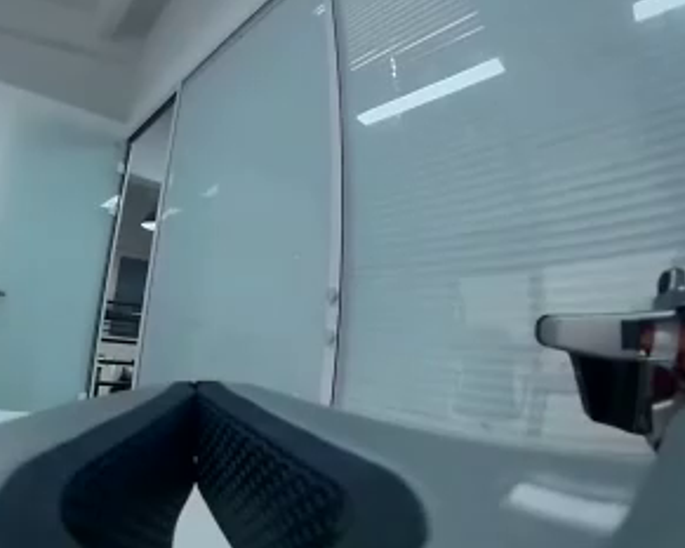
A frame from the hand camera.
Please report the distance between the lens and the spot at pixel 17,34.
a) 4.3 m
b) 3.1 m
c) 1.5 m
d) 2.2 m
c) 1.5 m
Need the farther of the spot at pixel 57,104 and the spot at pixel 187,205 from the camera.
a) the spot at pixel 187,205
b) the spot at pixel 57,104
b) the spot at pixel 57,104
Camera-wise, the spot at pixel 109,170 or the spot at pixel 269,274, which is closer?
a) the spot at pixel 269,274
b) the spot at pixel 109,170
a) the spot at pixel 269,274
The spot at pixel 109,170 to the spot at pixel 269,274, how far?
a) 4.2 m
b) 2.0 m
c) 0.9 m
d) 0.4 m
b) 2.0 m
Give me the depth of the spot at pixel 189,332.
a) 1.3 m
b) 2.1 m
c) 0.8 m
a) 1.3 m
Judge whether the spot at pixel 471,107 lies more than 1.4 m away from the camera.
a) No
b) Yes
a) No
